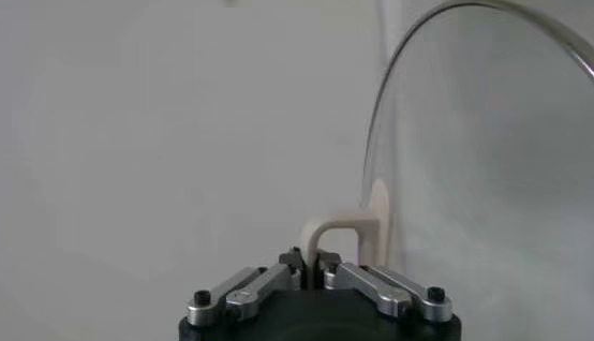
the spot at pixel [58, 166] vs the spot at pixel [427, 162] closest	the spot at pixel [427, 162]
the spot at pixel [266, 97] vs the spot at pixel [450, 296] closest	the spot at pixel [450, 296]
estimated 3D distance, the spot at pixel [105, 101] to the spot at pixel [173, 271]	26 cm
